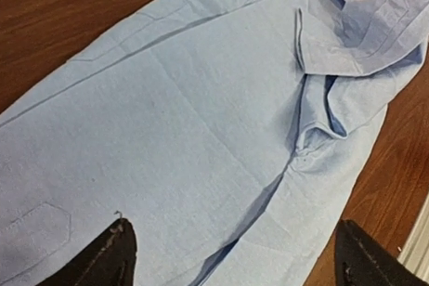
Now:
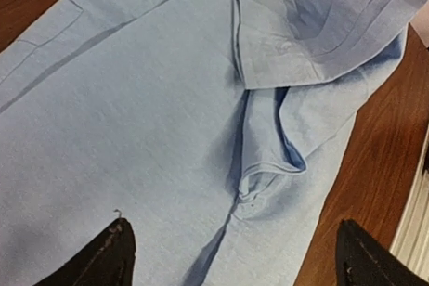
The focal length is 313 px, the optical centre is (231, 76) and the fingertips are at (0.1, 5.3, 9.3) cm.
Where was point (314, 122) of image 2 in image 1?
[353, 107]
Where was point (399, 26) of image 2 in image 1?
[421, 37]
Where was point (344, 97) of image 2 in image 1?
[377, 90]
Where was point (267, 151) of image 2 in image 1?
[320, 116]
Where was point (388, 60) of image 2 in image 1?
[412, 65]
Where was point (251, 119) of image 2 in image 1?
[308, 94]
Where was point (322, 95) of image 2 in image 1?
[360, 86]
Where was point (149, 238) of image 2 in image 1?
[225, 172]
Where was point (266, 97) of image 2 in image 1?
[319, 83]
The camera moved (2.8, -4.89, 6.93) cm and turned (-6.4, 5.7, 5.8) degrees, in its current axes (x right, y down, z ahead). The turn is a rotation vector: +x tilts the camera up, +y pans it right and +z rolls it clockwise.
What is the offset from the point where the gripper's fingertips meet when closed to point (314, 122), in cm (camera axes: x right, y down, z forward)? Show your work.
In image 1: (353, 107)
Lens distortion: small
Corrected for the turn = (353, 107) rotated by (6.4, -5.7, -5.8) degrees = (319, 61)
Parallax in y = 61 - 122 = -61 px
Pixels from centre = 61 - 76 = -15 px
Depth = (focal length * move down - pixels from centre * move ahead) / parallax = (313 * (-4.89) - (-15) * 6.93) / (-61) = (-1530.57 - (-103.95)) / (-61) = -1426.62 / (-61) = 23.4 cm
Right of the camera ~ 6.4 cm
Down from the camera ~ 3.5 cm
Offset = (right, down, depth) - fingertips = (6.4, 3.5, 23.4) - (0.1, 5.3, 9.3) = (6.3, -1.8, 14.1) cm
Is that point where the fingertips would close? no
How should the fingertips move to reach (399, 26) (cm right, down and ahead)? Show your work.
In image 1: (421, 37)
Lens distortion: too large to triangulate
Depth by eye ~ 20.8 cm
Right of the camera ~ 12.5 cm
Down from the camera ~ -3.7 cm
Offset = (right, down, depth) - fingertips = (12.5, -3.7, 20.8) - (0.1, 5.3, 9.3) = (12.4, -9.0, 11.5) cm
Is that point where the fingertips would close? no
